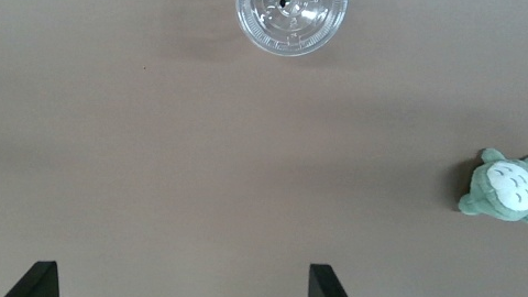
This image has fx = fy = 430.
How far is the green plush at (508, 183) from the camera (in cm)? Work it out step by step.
Actual size ≈ 7.6 cm
Opposite edges: (502, 219), (513, 160)
Apparent size = √((513 - 502)² + (219 - 160)²) = 60 px
Distance from the camera = focal length × actual size / apparent size = 430 × 7.6 / 60 = 54.5 cm
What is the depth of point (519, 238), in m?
0.605
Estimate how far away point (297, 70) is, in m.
0.539
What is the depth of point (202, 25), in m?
0.522
